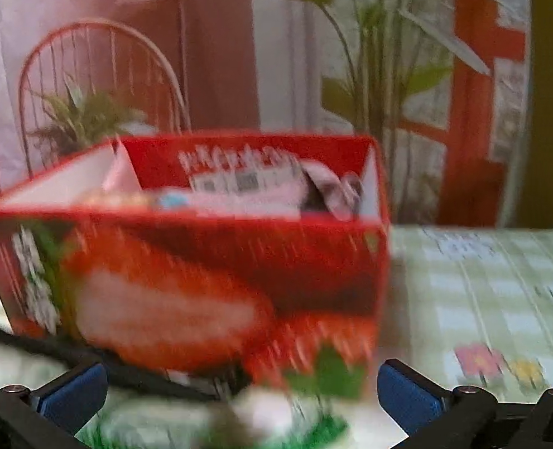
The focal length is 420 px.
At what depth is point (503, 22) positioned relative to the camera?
446 mm

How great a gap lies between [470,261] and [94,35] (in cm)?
64.7

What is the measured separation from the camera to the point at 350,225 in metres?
0.205

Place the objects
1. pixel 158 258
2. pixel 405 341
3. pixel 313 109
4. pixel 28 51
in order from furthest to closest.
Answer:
pixel 28 51
pixel 313 109
pixel 405 341
pixel 158 258

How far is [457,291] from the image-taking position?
14.59 inches

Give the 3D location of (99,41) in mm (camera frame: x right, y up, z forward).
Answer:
(-284, 310, 598)

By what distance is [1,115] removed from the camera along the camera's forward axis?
0.739 m

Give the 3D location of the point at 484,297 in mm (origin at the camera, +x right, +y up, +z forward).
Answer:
(198, -65, 357)

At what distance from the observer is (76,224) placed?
24.1 cm

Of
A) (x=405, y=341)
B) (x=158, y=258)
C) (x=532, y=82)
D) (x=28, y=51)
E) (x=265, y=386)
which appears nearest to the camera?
(x=158, y=258)

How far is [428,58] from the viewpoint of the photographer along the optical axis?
514mm

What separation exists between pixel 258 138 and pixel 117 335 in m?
0.244

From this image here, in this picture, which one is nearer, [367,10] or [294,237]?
[294,237]

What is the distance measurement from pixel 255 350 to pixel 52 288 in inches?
6.12

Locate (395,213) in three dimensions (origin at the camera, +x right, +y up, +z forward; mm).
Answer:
(185, 19, 630)

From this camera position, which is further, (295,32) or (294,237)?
(295,32)

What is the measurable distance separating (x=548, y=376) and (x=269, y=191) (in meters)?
0.319

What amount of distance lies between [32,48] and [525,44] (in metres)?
0.818

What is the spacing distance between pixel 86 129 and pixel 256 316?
0.581 metres

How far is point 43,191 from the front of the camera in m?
0.347

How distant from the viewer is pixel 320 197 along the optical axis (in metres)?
0.359

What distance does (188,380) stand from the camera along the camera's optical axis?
10.72 inches
